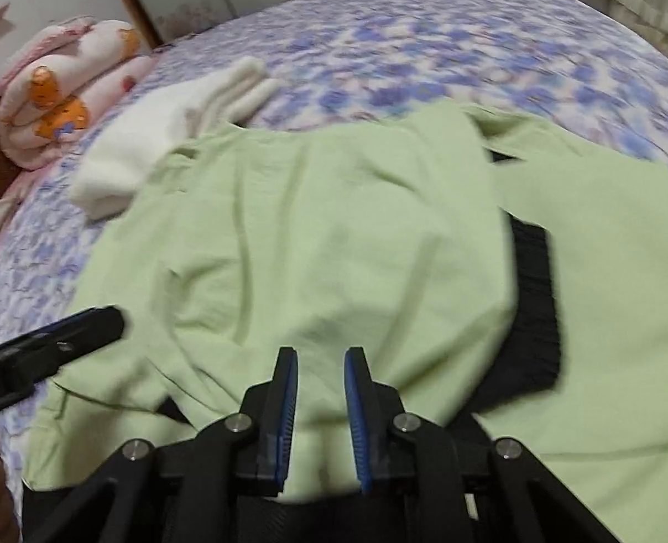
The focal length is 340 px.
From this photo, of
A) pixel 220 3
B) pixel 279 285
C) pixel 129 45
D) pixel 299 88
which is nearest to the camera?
pixel 279 285

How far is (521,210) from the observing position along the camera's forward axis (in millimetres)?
207

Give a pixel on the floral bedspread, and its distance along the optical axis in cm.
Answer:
(429,55), 38.4 cm

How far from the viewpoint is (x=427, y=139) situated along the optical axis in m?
0.239

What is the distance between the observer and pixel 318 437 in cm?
15.2

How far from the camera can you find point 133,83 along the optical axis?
102.1 centimetres

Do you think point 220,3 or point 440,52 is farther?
point 220,3

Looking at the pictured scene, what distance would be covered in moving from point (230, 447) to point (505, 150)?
0.274 metres

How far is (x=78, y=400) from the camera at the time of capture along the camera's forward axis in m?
0.219

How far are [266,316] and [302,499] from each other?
10.7 centimetres

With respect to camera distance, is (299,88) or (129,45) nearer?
(299,88)

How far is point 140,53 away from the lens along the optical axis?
108.8 centimetres

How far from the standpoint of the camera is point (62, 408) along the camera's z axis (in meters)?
0.220

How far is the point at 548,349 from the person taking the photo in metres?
0.154

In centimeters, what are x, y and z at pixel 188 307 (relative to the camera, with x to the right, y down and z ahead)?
(-9.3, 2.3, 20.3)

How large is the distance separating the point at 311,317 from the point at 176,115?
1.036ft

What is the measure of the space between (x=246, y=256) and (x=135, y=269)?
0.133 meters

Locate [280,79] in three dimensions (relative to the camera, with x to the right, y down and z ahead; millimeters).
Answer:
(-81, -297, 462)
